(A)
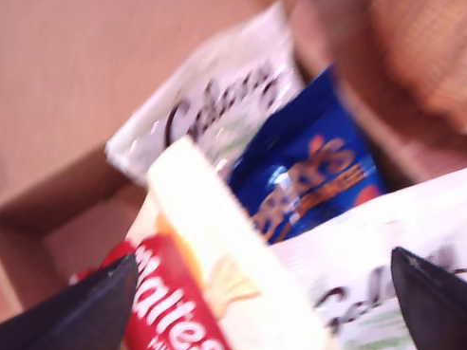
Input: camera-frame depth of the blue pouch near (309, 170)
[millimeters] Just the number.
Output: 223
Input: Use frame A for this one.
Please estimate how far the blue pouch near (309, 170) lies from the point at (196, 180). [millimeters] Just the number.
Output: 75
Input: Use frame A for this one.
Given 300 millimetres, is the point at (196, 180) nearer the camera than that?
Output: Yes
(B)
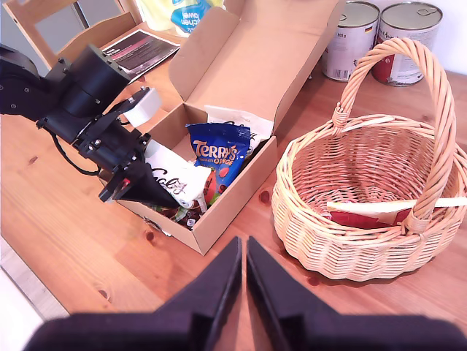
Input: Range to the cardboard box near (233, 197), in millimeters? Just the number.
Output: 469
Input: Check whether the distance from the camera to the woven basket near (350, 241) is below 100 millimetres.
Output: No
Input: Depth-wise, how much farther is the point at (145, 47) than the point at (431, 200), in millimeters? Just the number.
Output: 605
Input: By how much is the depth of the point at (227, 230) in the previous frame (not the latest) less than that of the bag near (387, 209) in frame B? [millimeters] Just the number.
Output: 152
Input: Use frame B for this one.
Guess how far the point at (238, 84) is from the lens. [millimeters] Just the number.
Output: 571
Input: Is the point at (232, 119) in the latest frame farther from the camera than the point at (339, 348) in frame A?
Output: Yes
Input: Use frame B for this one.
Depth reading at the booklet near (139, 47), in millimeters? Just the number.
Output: 887
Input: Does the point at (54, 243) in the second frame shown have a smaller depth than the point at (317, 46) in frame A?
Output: No
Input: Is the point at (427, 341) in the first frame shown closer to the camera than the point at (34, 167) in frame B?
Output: Yes
